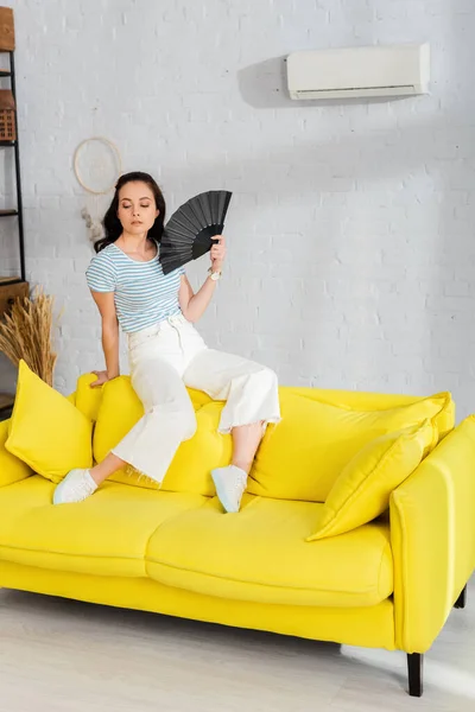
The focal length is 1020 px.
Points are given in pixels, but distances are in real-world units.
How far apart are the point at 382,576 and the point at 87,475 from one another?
4.25 ft

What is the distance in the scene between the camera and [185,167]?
580 cm

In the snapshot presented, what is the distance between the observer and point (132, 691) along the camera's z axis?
3.18m

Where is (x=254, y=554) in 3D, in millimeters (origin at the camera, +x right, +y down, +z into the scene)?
(54, 622, 3178)

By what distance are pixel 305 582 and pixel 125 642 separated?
80 centimetres

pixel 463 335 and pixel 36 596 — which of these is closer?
pixel 36 596

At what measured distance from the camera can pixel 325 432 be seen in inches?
146

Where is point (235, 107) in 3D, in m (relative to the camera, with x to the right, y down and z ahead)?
(-0.01, -1.38, 5.62)

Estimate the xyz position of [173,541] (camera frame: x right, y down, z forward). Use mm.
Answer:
(-207, 607, 3316)

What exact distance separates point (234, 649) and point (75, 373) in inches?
124

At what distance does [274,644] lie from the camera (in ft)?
11.3

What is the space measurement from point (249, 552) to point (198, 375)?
1080mm

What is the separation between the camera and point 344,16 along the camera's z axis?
5.28 meters

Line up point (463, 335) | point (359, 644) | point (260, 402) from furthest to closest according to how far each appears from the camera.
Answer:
point (463, 335)
point (260, 402)
point (359, 644)

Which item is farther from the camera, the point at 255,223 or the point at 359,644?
the point at 255,223

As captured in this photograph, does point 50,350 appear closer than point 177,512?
No

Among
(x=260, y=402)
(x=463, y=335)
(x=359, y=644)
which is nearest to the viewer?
(x=359, y=644)

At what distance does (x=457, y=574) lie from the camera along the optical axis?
10.9ft

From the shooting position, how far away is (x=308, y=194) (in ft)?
18.1

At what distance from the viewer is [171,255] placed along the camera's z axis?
168 inches

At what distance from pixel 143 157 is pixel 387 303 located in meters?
1.66

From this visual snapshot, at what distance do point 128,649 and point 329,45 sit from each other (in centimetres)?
333

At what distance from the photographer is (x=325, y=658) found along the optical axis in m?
3.36
